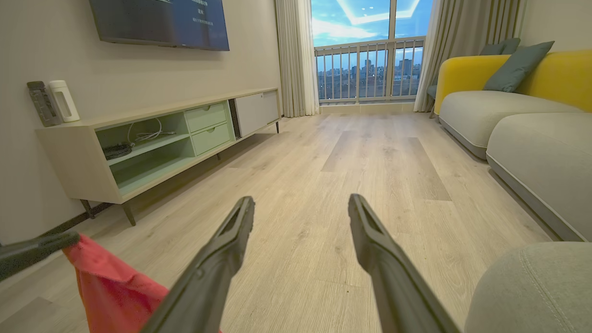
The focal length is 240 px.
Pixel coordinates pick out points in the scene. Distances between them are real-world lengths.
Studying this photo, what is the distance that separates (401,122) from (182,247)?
8.614 feet

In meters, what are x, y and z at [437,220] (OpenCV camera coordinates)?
(0.616, 0.237, 1.026)

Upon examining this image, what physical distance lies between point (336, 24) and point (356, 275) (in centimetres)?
363.7

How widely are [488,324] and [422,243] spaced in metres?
0.55

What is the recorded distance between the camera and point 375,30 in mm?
3378

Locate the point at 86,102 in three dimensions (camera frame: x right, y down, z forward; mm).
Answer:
(-1080, -332, 1213)

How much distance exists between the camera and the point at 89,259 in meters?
0.23

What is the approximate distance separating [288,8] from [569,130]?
332.4 centimetres

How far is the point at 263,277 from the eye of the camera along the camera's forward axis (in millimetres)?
830

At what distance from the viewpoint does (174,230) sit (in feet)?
3.77

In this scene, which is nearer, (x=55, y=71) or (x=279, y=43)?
(x=55, y=71)

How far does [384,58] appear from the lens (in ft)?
11.44

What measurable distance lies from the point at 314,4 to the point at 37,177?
3664 millimetres

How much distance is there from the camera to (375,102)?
3.70 meters

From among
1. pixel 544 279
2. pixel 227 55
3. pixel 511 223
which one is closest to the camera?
pixel 544 279

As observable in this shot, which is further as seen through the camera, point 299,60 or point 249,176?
point 299,60

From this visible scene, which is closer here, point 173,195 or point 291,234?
point 291,234

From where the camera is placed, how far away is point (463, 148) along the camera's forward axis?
1.81 metres

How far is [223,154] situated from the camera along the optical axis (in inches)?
88.44

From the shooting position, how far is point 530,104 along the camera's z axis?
1.44 m

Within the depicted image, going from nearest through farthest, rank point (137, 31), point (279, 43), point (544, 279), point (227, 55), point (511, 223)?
point (544, 279) < point (511, 223) < point (137, 31) < point (227, 55) < point (279, 43)

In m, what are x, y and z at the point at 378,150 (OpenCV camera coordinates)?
(0.675, -0.127, 1.950)

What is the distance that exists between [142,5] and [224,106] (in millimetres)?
756
